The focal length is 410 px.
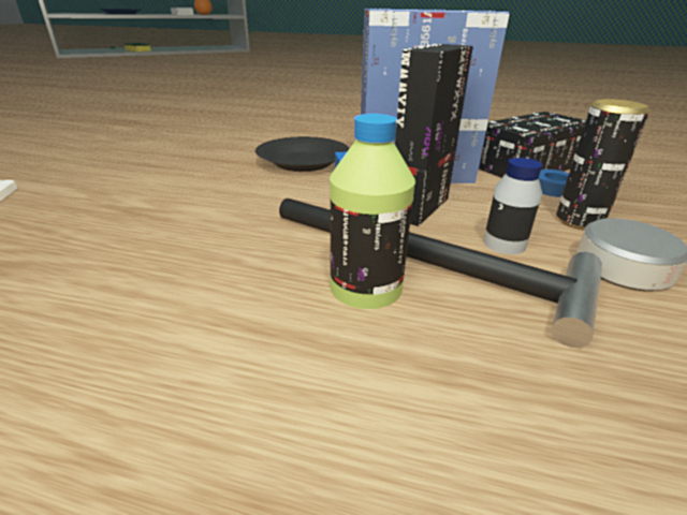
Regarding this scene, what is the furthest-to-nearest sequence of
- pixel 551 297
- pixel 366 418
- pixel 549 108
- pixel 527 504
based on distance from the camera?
pixel 549 108 → pixel 551 297 → pixel 366 418 → pixel 527 504

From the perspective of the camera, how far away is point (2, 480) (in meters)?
0.213

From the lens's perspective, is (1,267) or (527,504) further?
(1,267)

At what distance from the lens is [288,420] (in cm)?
24.7

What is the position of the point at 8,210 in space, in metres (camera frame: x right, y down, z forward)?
(-0.398, -0.055, 0.484)

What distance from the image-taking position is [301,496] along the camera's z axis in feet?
0.684

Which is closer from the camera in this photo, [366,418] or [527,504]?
[527,504]

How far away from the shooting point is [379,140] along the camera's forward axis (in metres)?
0.282

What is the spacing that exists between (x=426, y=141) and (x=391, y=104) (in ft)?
0.431

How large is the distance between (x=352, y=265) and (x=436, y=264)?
0.105m

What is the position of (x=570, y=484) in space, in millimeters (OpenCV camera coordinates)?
(120, 120, 216)

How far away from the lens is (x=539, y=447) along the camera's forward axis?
9.21 inches

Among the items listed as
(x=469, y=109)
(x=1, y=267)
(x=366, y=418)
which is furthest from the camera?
(x=469, y=109)

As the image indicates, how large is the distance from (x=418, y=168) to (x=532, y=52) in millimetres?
2510

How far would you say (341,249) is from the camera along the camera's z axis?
31.8 centimetres

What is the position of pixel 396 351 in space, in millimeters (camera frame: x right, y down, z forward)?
(39, 69, 297)

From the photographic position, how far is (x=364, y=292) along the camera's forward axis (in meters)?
0.329

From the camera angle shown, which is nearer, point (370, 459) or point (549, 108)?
point (370, 459)

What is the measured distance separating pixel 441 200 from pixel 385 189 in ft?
0.801

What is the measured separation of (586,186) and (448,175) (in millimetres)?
149

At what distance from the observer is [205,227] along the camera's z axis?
1.495ft

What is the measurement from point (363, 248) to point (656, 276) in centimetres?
26.1

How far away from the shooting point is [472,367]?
0.285 m
